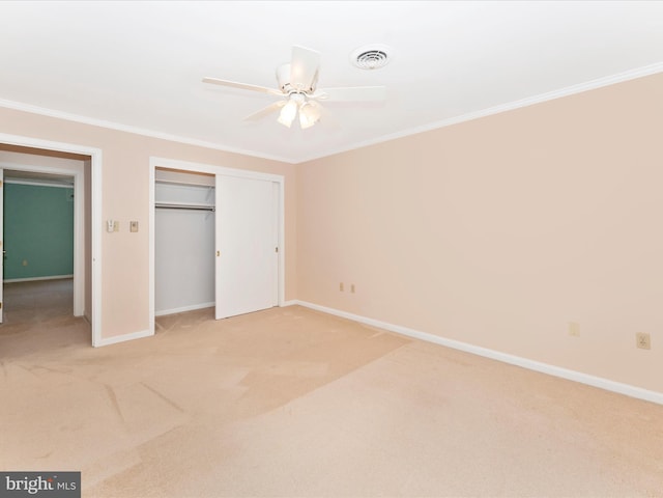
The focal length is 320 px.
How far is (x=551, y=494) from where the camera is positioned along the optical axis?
1.59 metres

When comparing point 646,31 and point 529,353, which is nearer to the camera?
point 646,31

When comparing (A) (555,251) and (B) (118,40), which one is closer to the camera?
(B) (118,40)

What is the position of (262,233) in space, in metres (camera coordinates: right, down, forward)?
(-1.10, -0.24, 5.16)

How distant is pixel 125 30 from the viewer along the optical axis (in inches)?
77.6

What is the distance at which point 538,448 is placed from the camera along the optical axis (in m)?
1.92

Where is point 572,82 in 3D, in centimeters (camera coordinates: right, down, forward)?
(198, -137, 265)

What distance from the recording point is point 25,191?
7703mm

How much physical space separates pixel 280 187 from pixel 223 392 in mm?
3523

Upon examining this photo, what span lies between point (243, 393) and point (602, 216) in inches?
127

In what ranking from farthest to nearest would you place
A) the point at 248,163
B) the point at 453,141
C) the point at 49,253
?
the point at 49,253
the point at 248,163
the point at 453,141

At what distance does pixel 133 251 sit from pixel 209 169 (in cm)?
145

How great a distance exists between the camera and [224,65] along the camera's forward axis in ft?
7.78

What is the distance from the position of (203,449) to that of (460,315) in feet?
8.99

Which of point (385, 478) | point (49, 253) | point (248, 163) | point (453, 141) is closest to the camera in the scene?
point (385, 478)

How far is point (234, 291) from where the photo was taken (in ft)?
15.9

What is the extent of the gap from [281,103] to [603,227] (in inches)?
107

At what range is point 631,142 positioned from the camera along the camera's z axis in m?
2.51

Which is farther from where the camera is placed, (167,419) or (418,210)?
(418,210)

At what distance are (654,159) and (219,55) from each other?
10.7ft

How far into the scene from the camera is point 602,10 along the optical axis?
5.91 feet

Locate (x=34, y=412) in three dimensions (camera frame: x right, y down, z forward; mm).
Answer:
(-2073, 1139, 2258)

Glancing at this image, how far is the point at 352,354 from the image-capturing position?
3393 mm
